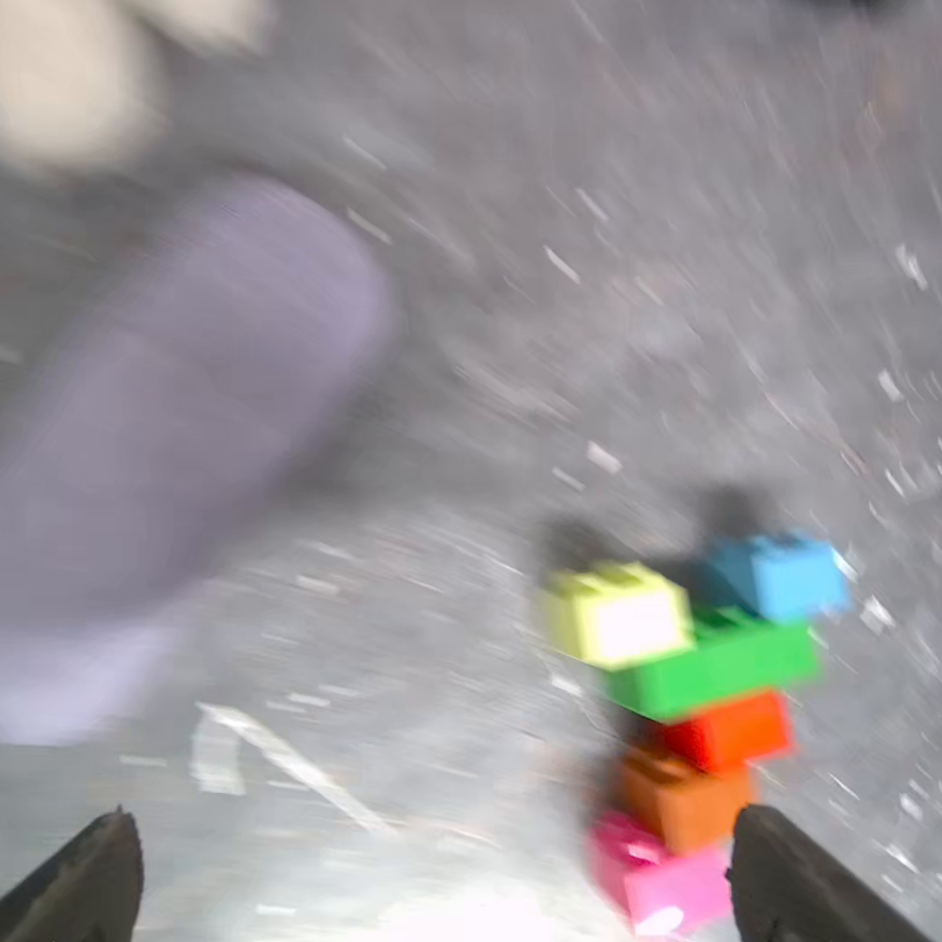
Q1. For the tool to point directly at the lilac oblong case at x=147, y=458, does it move up or down in the camera picture?
A1. Camera frame says up.

Q2. How far apart are the jaw tips and the longer green brick?
A2. About 13.3cm straight-line.

Q3. From the wrist camera view, is the lilac oblong case on the gripper's left side?
A3. yep

Q4. Determine if the end effector, advanced 10cm along its pointing direction, would still be short of the lilac oblong case.
A4. nope

